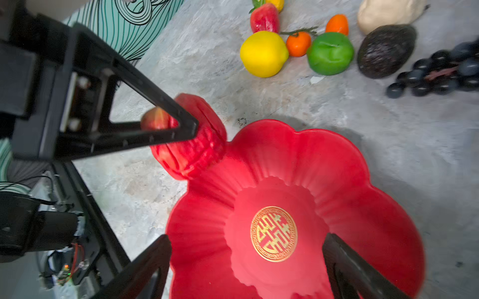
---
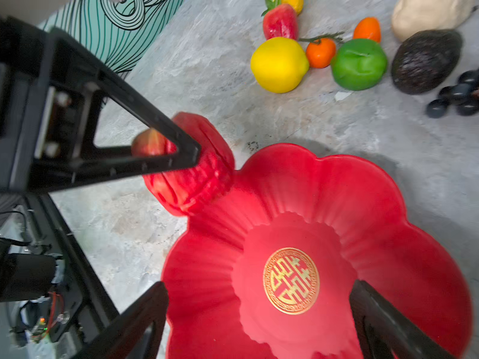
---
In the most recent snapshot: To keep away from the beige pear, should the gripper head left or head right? left
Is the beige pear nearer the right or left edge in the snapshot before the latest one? right
